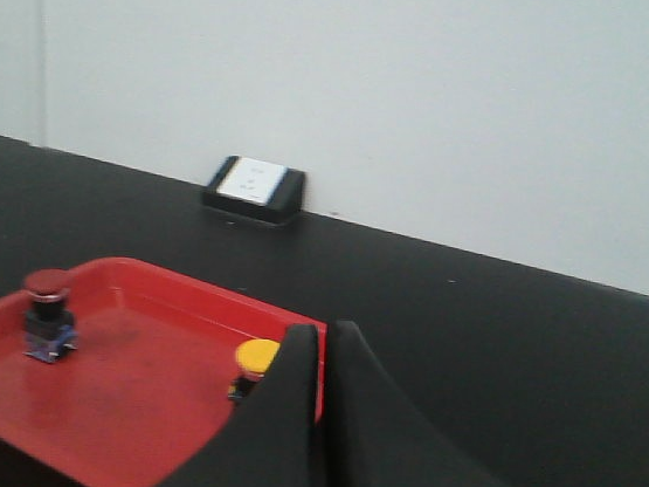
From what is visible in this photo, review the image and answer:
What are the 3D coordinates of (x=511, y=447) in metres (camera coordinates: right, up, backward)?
(0.158, -0.172, -0.501)

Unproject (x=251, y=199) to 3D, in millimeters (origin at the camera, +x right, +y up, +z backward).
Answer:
(-116, 70, -917)

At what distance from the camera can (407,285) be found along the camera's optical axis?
30.18 inches

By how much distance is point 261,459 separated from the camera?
7.2cm

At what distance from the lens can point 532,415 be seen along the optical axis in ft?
1.790

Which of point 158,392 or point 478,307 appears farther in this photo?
point 478,307

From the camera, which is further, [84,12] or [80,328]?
[84,12]

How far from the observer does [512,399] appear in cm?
56.3

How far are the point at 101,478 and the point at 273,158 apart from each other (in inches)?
26.64

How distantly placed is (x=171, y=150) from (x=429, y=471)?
1.049m

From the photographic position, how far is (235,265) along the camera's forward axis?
2.486 ft

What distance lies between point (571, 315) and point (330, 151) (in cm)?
43.2

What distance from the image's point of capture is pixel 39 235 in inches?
30.25

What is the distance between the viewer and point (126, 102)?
3.479 ft

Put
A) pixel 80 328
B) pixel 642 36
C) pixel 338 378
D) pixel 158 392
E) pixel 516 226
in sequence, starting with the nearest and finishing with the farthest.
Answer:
pixel 338 378 → pixel 158 392 → pixel 80 328 → pixel 642 36 → pixel 516 226

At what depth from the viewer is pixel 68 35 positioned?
1.064 meters

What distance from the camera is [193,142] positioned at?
103.3 centimetres

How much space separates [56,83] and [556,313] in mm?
975

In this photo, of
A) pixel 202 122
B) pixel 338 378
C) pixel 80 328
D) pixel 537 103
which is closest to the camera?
pixel 338 378

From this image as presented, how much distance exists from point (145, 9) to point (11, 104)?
40.2cm

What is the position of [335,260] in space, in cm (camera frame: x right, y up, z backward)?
(1.4, -2.4, -81.2)

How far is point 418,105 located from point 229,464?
0.836 metres

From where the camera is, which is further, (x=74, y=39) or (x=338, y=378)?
(x=74, y=39)
